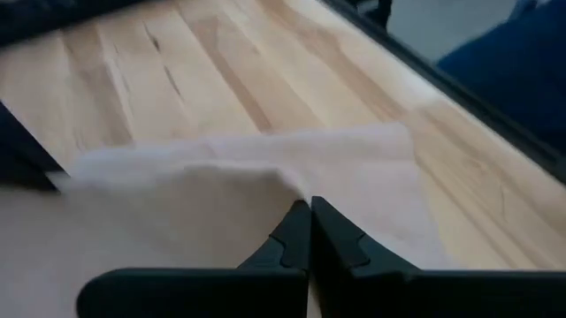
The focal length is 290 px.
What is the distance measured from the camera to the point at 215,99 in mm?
243

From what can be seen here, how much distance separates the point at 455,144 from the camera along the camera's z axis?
199 mm

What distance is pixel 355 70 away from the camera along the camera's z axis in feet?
0.82

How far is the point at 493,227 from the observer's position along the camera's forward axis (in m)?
0.17

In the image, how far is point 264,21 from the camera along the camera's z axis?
0.30 meters

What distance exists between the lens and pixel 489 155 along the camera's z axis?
0.19 m

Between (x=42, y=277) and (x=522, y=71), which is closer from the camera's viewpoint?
(x=42, y=277)

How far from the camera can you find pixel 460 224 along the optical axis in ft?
0.55

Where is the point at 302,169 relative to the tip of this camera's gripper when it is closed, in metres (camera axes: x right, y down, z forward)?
(0.001, -0.014, 0.086)

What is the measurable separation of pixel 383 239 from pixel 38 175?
17.8 centimetres

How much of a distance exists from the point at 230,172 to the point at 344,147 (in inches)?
3.20

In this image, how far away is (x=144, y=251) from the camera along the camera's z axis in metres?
0.17

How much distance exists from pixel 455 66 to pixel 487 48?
6.9 centimetres

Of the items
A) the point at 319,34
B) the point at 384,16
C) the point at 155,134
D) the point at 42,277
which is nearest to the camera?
the point at 42,277

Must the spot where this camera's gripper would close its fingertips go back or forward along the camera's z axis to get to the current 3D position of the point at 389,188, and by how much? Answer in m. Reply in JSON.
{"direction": "forward", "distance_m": 0.074}

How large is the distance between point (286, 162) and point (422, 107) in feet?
0.38

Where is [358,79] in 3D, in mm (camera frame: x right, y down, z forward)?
(62, -70, 243)

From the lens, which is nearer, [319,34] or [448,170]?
[448,170]

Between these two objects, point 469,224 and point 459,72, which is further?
point 459,72

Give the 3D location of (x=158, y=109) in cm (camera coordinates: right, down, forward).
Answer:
(-10.7, -4.5, 24.1)

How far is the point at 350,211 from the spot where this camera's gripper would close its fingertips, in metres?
0.07

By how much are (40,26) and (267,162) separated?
1.048 feet

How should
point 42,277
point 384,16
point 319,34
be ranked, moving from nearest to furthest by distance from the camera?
1. point 42,277
2. point 319,34
3. point 384,16

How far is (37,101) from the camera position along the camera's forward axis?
259mm

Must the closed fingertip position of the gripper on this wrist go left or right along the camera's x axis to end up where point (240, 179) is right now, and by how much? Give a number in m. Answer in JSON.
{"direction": "left", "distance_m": 0.039}

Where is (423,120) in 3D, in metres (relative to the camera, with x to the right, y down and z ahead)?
(0.103, -0.031, 0.213)

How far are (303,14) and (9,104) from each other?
0.30 m
